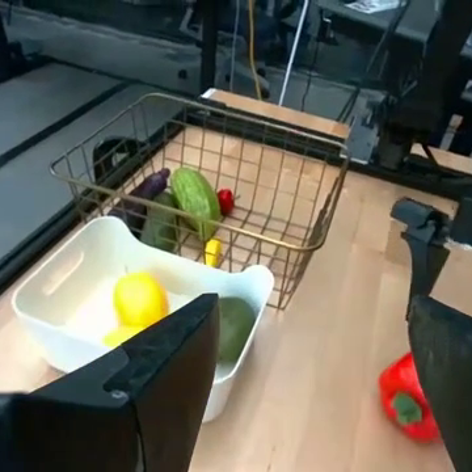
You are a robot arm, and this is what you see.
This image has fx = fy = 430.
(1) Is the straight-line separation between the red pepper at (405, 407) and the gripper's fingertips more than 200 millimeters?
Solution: Yes
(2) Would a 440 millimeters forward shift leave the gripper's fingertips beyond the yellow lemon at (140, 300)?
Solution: Yes
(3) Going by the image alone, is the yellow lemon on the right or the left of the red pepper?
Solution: Left
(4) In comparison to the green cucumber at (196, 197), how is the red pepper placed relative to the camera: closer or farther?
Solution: Closer
